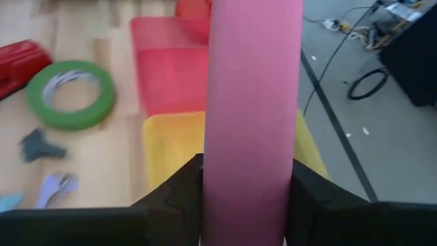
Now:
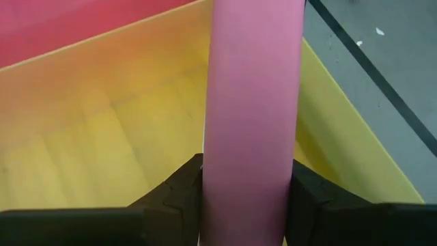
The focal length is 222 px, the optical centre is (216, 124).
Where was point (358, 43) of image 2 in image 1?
[348, 135]
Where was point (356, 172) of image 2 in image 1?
hidden
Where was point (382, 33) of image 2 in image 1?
[367, 133]
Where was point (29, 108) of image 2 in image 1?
[187, 128]
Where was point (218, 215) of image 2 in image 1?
moved
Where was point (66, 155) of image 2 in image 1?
[190, 153]
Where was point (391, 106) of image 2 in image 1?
[364, 194]
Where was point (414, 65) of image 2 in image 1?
[388, 166]
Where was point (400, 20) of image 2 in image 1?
[382, 127]
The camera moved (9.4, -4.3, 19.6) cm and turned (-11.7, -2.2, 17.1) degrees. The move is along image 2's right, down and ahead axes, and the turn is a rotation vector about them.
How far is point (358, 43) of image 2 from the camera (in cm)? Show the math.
Same point in image 1: (348, 135)
Lens distortion: small
Corrected for the turn = (348, 135) rotated by (11.7, 2.2, -17.1) degrees = (354, 47)
Shift in x = 354 − 358 = -4 px, too small to triangulate
Depth by eye ≈ 128.2 cm
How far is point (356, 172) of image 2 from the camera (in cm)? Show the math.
Same point in image 1: hidden, so can't triangulate
Depth by eye ≈ 14.5 cm
